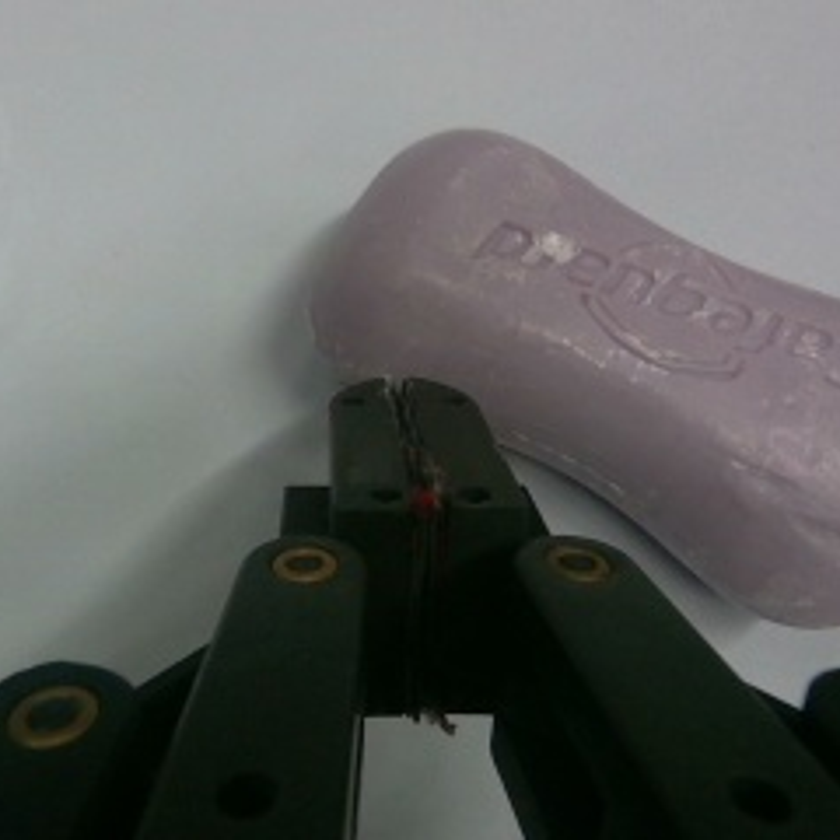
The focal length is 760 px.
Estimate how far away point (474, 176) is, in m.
0.111
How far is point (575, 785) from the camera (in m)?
0.063
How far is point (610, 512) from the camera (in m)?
0.125
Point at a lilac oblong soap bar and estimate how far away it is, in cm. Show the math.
Location: (652, 358)
Endpoints: (579, 477), (708, 252)
Span in the image = sqrt((708 - 579)**2 + (477 - 252)**2) = 259 px
Real span ~ 3.8 cm
Depth = focal length * real span / span in the image = 760 * 3.8 / 259 = 11.2 cm
